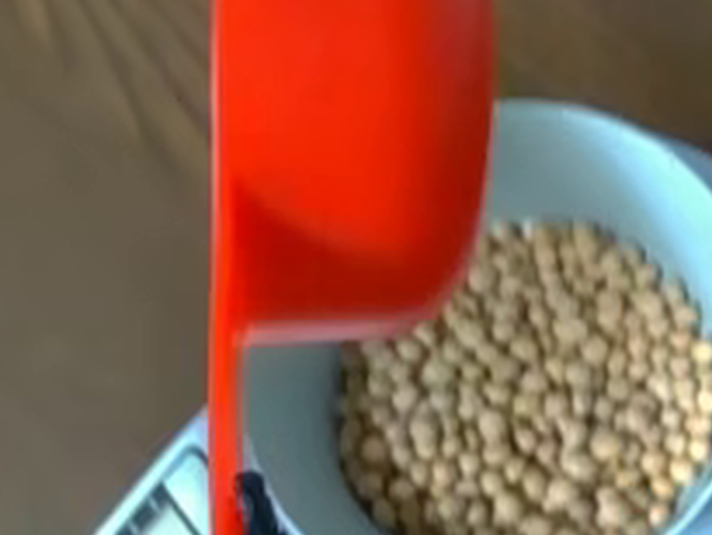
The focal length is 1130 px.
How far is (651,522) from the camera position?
0.267m

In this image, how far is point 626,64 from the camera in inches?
14.32

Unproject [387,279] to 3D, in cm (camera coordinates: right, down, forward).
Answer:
(0.2, 0.1, 9.7)

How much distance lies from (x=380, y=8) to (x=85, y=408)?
32.5cm

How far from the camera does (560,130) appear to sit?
0.271m

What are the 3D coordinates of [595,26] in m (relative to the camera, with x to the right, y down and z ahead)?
(0.075, -0.077, 0.373)

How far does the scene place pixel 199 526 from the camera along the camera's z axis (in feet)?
1.112

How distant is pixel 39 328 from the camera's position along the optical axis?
1.369ft

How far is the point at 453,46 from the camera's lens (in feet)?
0.317

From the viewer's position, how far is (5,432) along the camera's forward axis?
40.5 centimetres

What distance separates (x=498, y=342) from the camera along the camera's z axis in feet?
0.950

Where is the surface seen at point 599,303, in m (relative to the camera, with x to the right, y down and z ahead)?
(0.058, 0.009, 0.286)

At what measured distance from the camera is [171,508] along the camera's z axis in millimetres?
345
